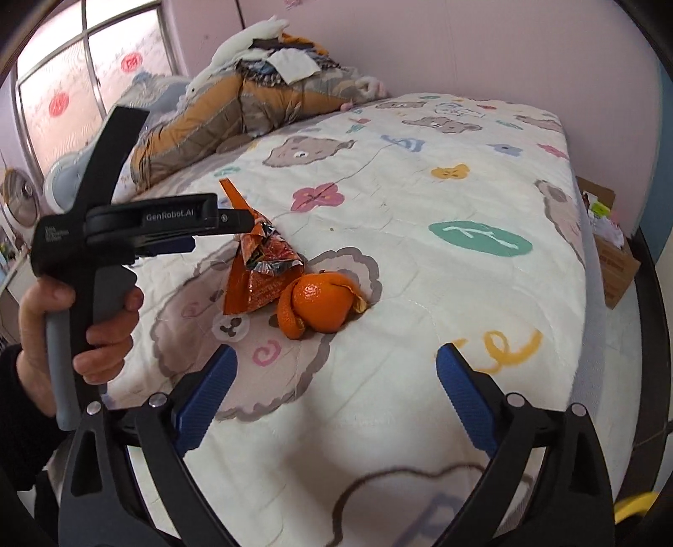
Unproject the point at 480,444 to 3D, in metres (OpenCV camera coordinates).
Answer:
(0.048, 0.058, 0.063)

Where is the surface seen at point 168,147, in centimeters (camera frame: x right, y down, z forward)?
(-76.6, -56.6, 87.6)

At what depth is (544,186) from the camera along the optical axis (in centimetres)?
27.9

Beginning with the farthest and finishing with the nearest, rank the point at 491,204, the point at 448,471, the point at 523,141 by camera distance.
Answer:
the point at 523,141 > the point at 491,204 > the point at 448,471

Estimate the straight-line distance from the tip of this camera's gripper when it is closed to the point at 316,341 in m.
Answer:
0.056

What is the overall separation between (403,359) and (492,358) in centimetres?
6.0

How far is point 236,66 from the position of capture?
2.947 feet

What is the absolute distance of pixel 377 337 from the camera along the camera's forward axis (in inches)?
6.77

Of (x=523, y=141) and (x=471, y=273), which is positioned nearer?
(x=471, y=273)

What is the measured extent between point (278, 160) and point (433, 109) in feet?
2.201

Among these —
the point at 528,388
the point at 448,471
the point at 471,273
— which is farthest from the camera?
the point at 471,273

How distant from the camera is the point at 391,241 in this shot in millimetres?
244

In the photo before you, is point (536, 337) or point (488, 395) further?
point (536, 337)

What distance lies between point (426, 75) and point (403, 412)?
5.257 ft

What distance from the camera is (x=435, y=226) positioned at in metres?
0.250

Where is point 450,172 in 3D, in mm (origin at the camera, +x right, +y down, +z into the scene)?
(171, -153, 345)

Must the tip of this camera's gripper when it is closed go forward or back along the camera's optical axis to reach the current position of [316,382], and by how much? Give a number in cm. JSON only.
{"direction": "forward", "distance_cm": 2.7}

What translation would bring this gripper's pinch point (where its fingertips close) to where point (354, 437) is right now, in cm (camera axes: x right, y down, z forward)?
(0.8, 5.5, -0.6)

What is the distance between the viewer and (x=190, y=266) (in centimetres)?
29.7

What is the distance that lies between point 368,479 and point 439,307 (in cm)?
12.5

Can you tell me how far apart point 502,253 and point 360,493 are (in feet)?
0.720

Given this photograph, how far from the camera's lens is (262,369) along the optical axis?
0.562 feet

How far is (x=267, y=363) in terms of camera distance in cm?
17.4

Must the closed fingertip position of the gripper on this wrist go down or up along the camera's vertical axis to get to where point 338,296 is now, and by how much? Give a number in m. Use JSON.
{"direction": "up", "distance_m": 0.021}

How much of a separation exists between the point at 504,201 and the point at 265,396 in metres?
0.326

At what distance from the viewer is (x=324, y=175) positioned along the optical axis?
41.9 cm

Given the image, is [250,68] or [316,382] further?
[250,68]
